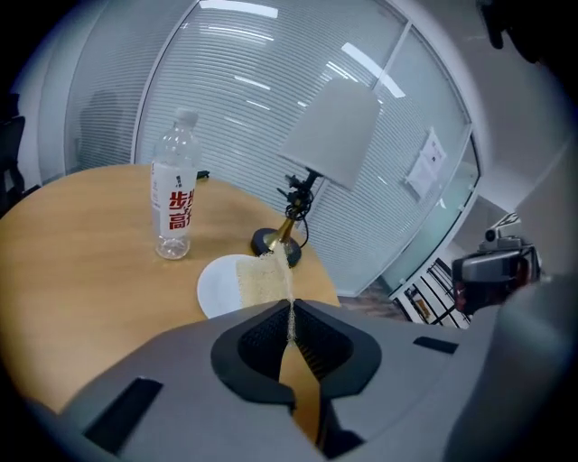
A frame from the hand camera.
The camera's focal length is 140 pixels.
**Question:** Camera-to-spot at (167,191) range?
**Answer:** roughly 13.6 cm

**Question:** What's the camera's distance to the spot at (339,142)?
**Answer:** roughly 17.0 cm

**Question:** Is the spot at (269,245) or the spot at (345,276) the nearer one?
**Answer:** the spot at (269,245)

**Question:** What's the distance from my viewpoint to the spot at (291,211)?
**Answer:** roughly 29.2 cm

**Question:** So how far away from us is the spot at (370,295) in this picture?
**Answer:** roughly 157.3 cm

**Question:** Quick one: depth of the spot at (353,288)?
**Answer:** roughly 130.5 cm

**Question:** How far off is the spot at (339,142) from the spot at (291,211)?
**Answer:** roughly 16.3 cm

